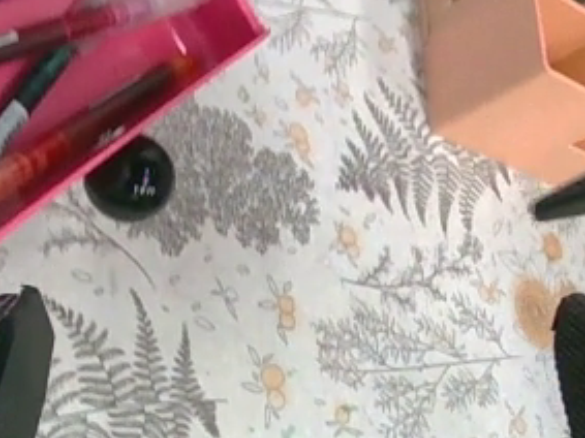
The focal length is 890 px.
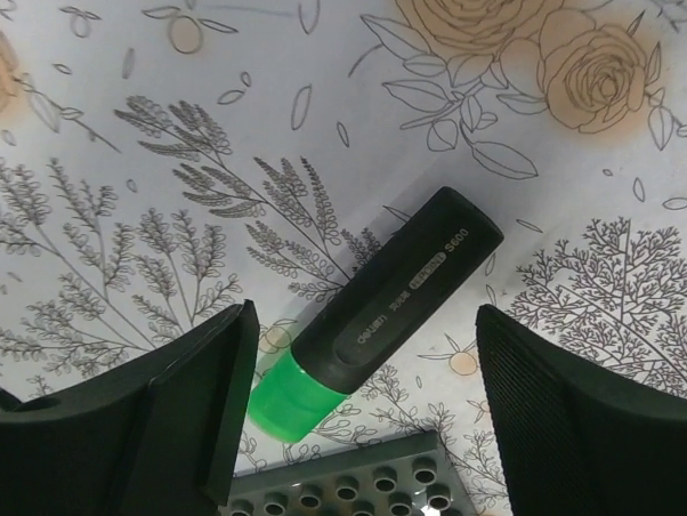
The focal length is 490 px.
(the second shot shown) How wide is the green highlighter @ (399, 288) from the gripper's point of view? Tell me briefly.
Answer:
That'd be about 2.6 cm.
